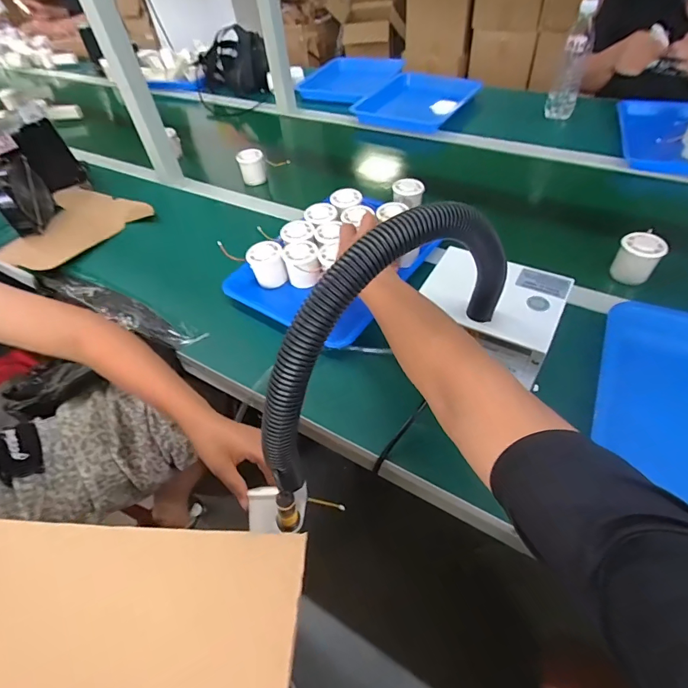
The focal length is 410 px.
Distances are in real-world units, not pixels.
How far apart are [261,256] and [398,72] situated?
97.9 centimetres

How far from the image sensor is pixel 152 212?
83.7 centimetres

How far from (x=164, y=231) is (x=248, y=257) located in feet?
0.87

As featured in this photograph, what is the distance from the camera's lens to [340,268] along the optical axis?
0.28 meters

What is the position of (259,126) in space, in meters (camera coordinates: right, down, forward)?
(-0.279, -0.719, 1.360)

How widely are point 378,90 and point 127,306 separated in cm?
102.2

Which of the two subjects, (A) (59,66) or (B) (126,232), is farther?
(A) (59,66)

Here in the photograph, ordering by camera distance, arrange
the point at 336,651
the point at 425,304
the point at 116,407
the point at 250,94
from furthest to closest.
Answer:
the point at 250,94 > the point at 336,651 > the point at 116,407 > the point at 425,304

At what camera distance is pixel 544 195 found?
1.17 m

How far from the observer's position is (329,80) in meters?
1.33

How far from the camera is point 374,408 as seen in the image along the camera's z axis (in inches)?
21.78

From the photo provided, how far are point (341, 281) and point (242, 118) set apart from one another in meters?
1.35

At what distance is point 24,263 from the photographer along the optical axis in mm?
771

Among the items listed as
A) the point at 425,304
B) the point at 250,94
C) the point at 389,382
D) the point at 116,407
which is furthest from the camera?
the point at 250,94

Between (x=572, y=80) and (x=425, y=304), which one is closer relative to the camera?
(x=425, y=304)

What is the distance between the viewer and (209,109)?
134.9 centimetres

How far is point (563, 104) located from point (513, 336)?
926mm

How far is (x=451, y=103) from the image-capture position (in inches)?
46.66

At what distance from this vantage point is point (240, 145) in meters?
1.41

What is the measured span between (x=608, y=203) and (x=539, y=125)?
1.055ft

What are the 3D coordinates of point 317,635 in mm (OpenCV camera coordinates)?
(-61, 663, 939)

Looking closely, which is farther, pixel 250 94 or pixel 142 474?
pixel 250 94

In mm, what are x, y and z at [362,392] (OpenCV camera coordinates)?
(25, 66, 558)
